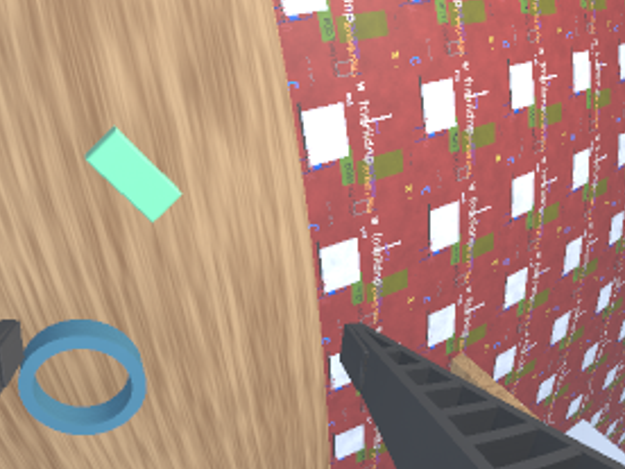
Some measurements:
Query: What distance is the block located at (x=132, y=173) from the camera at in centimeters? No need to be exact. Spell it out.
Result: twenty-nine centimetres
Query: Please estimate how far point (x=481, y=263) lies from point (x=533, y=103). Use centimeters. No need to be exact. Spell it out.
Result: fifty-nine centimetres
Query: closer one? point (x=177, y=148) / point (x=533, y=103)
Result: point (x=177, y=148)
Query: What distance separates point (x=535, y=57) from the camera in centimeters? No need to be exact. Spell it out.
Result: one hundred fifty-four centimetres
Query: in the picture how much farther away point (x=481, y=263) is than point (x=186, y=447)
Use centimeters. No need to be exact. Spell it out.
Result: one hundred thirty-two centimetres
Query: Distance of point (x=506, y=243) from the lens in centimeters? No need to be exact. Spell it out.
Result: one hundred seventy-six centimetres
